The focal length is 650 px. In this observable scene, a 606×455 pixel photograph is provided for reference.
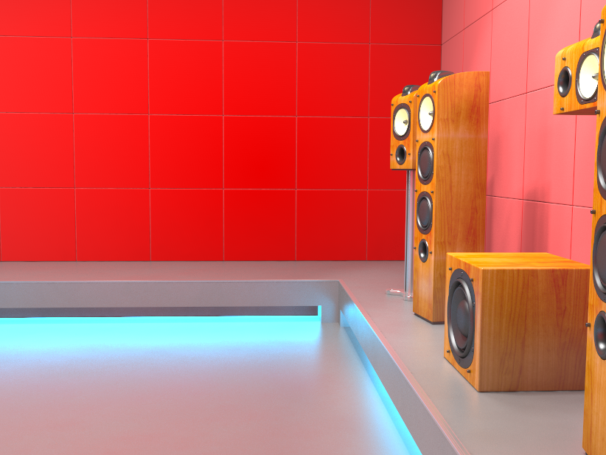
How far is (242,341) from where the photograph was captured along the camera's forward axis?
3373 millimetres

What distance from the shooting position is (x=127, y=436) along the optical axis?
217 centimetres

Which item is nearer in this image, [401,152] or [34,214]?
[401,152]

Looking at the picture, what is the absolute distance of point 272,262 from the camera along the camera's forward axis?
4469 mm

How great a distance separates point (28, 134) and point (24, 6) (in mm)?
838

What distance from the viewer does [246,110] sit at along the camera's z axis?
14.6 ft

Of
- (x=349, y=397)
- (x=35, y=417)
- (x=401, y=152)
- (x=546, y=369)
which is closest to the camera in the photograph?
(x=546, y=369)

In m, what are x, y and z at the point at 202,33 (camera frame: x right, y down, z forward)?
(-0.68, -1.30, 4.39)

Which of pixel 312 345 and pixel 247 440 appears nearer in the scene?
pixel 247 440

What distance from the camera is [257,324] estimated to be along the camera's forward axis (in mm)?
3743

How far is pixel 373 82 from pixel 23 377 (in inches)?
114

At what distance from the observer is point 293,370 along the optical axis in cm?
290

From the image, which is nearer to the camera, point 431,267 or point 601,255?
point 601,255

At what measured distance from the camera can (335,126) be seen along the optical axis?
14.8 ft

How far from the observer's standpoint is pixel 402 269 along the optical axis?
4212 millimetres

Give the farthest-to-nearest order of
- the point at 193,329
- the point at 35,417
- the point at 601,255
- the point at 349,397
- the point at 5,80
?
the point at 5,80, the point at 193,329, the point at 349,397, the point at 35,417, the point at 601,255

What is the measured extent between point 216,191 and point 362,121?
1116mm

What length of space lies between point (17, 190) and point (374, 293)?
2.57 metres

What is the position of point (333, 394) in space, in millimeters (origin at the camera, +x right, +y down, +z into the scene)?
(121, 661, 2586)

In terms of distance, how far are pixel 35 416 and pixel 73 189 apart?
7.75 feet

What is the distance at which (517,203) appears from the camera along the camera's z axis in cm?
316

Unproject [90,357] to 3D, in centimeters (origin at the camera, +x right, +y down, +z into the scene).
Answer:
(-100, 61, 308)

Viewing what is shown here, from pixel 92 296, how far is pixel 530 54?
2628mm
